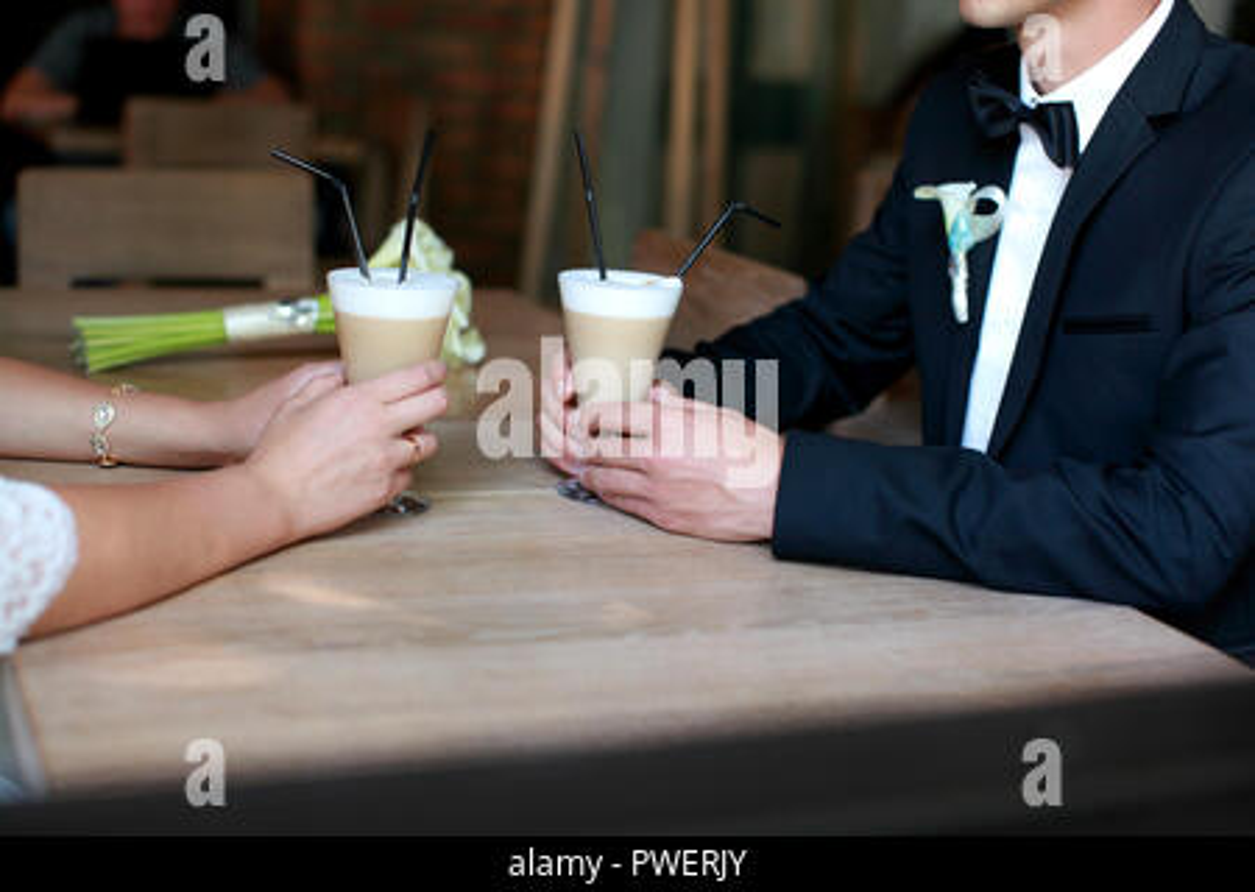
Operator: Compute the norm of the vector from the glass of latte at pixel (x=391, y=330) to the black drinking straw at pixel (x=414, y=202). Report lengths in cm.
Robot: 8 centimetres
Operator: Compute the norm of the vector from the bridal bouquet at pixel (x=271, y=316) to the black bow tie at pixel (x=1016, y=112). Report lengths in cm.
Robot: 65 centimetres
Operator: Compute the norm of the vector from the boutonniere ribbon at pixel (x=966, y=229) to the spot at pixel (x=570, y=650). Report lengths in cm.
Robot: 55 centimetres
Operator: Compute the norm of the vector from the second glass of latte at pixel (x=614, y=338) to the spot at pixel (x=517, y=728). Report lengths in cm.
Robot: 37 centimetres
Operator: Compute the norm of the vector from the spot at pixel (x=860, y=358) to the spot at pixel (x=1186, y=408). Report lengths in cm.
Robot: 45 centimetres
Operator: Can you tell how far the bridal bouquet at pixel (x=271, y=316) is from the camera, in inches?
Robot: 71 inches
